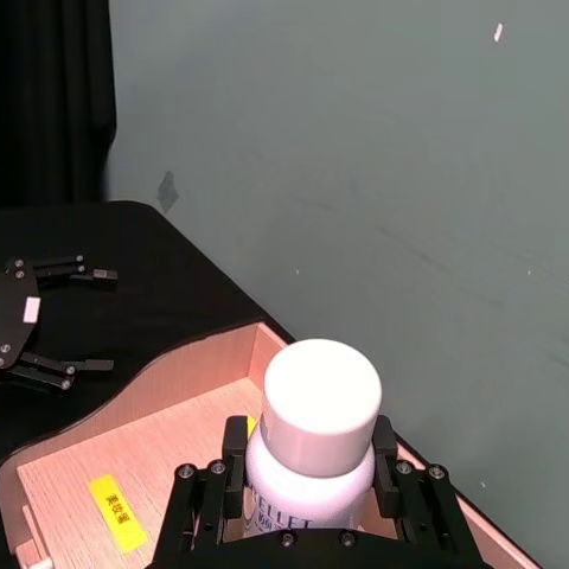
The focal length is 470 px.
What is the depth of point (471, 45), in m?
0.356
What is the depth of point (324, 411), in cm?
12.7
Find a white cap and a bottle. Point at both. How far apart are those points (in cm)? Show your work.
White cap: pixel (321, 390), depth: about 13.2 cm
Bottle: pixel (308, 461), depth: about 12.9 cm
Difference in the image plane: about 2.0 cm
Depth difference = 13.2 - 12.9 = 0.3 cm
Total distance = sqrt(difference in the image plane^2 + depth difference^2) = sqrt(2.0^2 + 0.3^2) = 2.0 cm
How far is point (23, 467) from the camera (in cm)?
27.6
